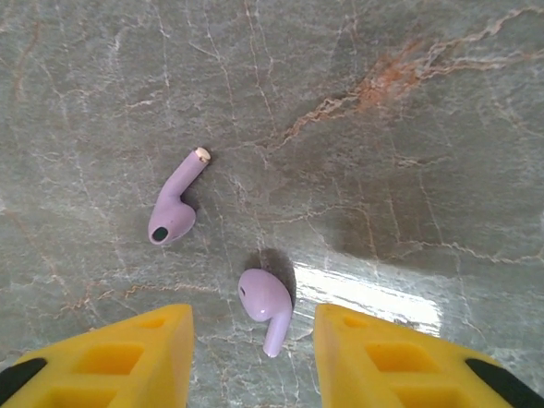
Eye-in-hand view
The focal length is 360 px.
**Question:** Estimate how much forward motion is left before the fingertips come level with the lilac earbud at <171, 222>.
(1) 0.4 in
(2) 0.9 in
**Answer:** (2)

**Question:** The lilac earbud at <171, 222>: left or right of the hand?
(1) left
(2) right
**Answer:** (1)

